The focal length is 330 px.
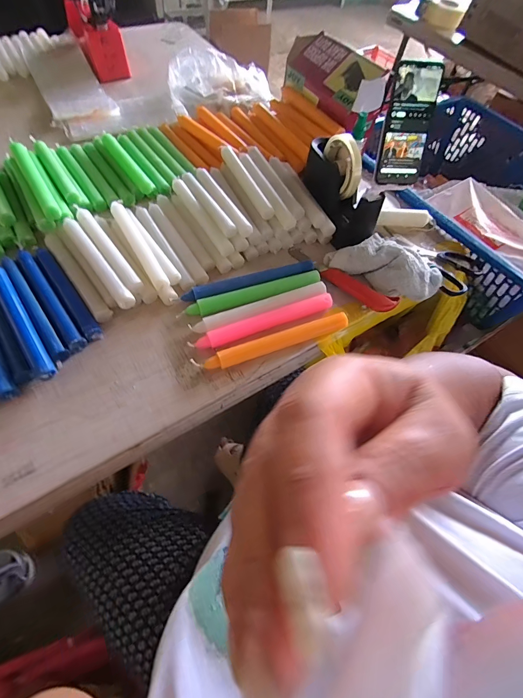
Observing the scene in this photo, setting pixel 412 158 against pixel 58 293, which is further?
pixel 412 158

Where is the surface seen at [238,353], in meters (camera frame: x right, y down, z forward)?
(-0.030, 0.005, 0.432)

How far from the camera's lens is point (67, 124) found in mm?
683

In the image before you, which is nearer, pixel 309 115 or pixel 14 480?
pixel 14 480

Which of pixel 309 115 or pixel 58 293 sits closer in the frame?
pixel 58 293

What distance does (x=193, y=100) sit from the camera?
2.469 feet

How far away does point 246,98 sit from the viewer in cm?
76.3

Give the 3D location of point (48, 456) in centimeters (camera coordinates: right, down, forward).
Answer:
(-23.8, 12.0, 36.4)

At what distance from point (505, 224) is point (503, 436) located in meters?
0.602

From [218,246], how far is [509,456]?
1.443 feet

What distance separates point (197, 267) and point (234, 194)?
169 millimetres

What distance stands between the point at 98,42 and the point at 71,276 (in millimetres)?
680

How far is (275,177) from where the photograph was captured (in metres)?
0.568

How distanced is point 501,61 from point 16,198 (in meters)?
1.611

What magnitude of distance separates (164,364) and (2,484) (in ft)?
0.685

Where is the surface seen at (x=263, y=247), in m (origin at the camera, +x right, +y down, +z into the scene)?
(0.004, -0.167, 0.540)

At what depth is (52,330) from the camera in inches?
16.54

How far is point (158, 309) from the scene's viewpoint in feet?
1.547

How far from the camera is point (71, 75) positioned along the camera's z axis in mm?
778

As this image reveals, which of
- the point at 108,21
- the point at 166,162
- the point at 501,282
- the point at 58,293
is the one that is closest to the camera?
the point at 58,293

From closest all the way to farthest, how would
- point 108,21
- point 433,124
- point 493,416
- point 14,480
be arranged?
point 493,416 < point 14,480 < point 108,21 < point 433,124

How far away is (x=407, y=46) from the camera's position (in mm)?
1317

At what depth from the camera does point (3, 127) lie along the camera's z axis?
691mm
